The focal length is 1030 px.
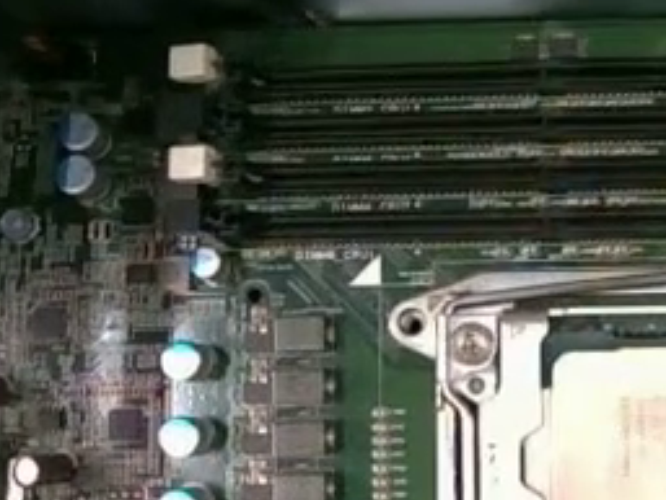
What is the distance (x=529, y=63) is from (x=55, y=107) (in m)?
0.100

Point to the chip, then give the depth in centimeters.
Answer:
[651, 457], 18.6 centimeters

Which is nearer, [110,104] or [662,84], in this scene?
[662,84]

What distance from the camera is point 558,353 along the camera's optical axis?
0.643ft

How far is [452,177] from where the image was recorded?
207 millimetres

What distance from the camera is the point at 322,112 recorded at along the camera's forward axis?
0.708 feet

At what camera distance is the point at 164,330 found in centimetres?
21.7

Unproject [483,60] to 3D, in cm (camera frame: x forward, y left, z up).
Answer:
(20.9, -3.1, 3.8)

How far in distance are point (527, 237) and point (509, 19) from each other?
0.156ft

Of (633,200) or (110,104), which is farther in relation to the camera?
(110,104)

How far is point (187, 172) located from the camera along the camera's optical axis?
20.1cm

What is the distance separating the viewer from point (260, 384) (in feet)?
0.689

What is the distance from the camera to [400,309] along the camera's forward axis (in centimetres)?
20.6

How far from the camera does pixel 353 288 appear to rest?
0.691 feet

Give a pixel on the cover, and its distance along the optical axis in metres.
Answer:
[488, 457], 0.194 metres

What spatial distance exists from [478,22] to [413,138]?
29 millimetres

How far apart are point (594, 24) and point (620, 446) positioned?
87 mm

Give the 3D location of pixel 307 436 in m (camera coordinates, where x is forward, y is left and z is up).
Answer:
(0.200, 0.005, -0.036)

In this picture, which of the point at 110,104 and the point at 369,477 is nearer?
the point at 369,477
